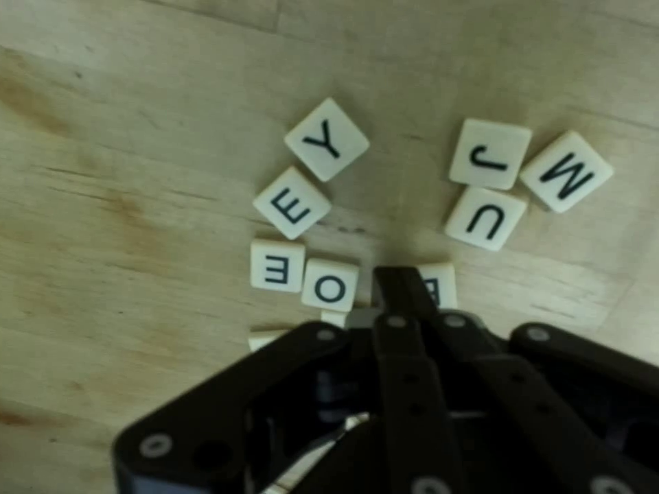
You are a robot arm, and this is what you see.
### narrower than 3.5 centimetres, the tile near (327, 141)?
yes

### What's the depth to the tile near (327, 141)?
14.9 centimetres

